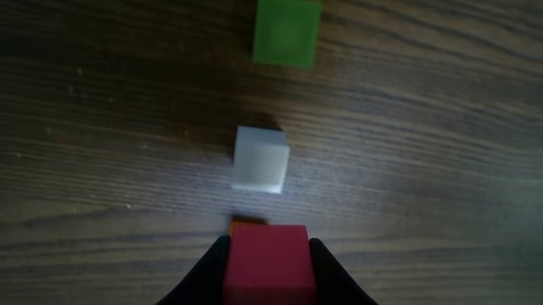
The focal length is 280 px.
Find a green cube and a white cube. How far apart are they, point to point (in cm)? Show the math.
Green cube: at (288, 31), depth ≈ 11.5 cm
White cube: at (260, 158), depth ≈ 13.5 cm
Offset in the image plane ≈ 5.5 cm
Depth offset = 13.5 − 11.5 = 2.0 cm
Total distance = √(offset in the image plane² + depth offset²) = √(5.5² + 2.0²) = 5.9 cm
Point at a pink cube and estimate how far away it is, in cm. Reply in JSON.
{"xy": [267, 270], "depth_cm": 7.9}
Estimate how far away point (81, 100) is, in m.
0.143
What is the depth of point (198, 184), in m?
0.164
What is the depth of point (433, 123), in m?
0.160
